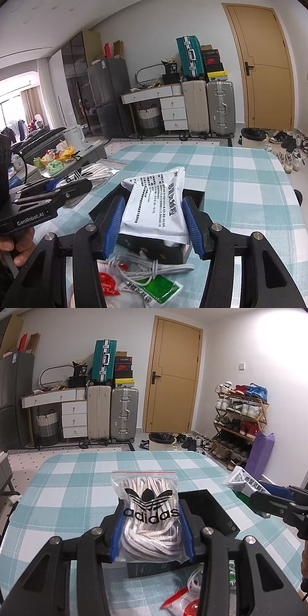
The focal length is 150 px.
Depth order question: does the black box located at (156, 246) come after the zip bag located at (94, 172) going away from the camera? no
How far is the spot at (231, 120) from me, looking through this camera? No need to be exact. 159 cm
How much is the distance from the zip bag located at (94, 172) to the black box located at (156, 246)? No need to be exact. 13 cm
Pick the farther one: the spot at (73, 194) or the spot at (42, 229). the spot at (42, 229)
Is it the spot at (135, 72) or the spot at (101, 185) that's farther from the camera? the spot at (135, 72)
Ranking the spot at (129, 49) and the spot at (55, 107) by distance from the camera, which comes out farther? the spot at (55, 107)
